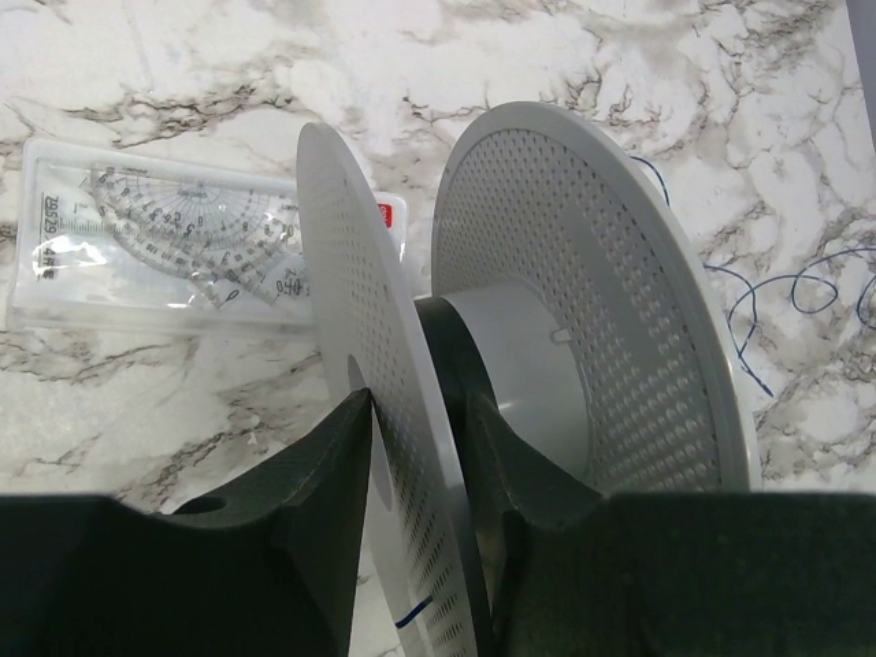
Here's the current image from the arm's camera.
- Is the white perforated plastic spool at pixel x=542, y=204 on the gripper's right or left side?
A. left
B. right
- B
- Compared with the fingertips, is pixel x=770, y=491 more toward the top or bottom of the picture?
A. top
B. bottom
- B
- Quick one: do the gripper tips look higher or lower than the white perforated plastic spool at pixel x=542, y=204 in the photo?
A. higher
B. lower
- B
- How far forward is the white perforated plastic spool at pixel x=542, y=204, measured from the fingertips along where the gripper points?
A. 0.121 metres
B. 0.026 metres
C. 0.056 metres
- C
